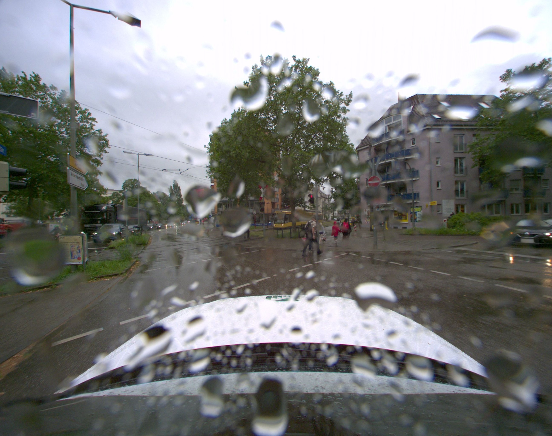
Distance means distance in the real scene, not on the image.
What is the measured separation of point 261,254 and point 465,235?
15.9 metres

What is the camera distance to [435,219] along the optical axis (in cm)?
2424

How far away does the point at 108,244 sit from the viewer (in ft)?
46.3

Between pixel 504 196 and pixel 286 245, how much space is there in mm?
28855

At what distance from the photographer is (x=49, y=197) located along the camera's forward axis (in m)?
24.2

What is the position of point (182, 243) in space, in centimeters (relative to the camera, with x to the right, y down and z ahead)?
(-1535, 409, 3255)

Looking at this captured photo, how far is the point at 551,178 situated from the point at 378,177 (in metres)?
32.1

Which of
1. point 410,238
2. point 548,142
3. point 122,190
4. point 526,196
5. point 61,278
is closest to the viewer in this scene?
point 61,278

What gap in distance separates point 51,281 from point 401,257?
11155 millimetres

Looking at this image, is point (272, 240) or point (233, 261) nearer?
point (233, 261)

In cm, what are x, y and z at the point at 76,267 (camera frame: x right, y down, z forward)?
(-614, 151, 625)

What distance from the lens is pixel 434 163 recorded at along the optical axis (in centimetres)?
2431

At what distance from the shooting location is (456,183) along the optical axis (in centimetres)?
2735

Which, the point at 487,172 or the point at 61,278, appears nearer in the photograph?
the point at 61,278

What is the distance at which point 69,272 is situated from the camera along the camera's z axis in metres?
6.21

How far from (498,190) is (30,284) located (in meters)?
37.6

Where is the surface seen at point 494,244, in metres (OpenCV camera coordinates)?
(11.14, 1.43, 10.72)

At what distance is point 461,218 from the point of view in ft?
61.0

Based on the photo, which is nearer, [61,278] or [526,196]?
[61,278]

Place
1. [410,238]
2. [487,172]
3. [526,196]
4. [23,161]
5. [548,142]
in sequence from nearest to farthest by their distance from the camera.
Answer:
[410,238] < [548,142] < [23,161] < [487,172] < [526,196]

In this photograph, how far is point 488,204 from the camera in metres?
24.8

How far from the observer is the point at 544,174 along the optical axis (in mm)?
25318

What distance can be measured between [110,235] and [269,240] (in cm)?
1425
